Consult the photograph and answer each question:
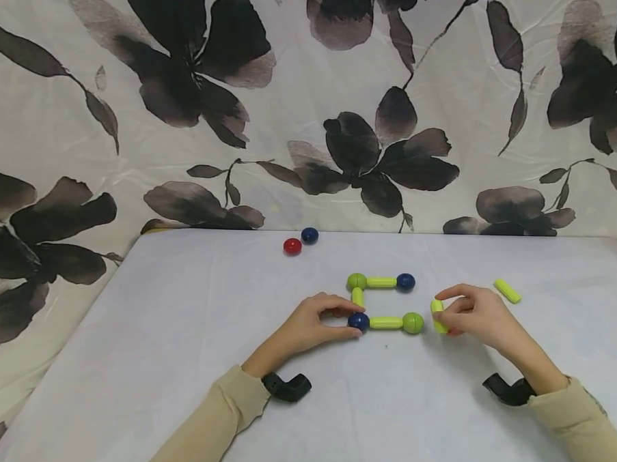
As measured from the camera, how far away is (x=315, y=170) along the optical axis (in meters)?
0.588

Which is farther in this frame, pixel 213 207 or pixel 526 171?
pixel 213 207

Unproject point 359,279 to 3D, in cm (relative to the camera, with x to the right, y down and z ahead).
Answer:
(8.7, 9.3, 56.3)

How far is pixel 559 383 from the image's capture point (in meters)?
0.320

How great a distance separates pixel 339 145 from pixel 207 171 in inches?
9.62

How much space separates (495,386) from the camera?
385 mm

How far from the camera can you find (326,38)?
429 mm

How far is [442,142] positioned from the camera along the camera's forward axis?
513 millimetres

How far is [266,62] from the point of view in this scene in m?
0.456

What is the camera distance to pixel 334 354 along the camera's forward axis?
1.627ft

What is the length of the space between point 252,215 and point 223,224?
72mm

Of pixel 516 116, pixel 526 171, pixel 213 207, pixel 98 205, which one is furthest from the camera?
pixel 213 207

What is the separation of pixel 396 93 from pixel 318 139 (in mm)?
143

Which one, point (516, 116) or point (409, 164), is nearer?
point (516, 116)

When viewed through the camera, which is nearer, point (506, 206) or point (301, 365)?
point (301, 365)

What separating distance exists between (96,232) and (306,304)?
39.4 centimetres

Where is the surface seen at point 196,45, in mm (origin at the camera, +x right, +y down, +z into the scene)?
(-144, -270, 464)

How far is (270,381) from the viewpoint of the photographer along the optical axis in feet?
1.442

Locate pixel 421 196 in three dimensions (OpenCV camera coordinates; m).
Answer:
(0.214, -0.073, 0.607)

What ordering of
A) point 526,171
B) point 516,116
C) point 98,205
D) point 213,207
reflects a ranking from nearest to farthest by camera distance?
point 516,116 → point 526,171 → point 98,205 → point 213,207

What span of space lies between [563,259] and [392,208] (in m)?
0.354

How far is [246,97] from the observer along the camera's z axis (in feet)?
1.655

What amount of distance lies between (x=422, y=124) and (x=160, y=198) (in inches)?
19.65
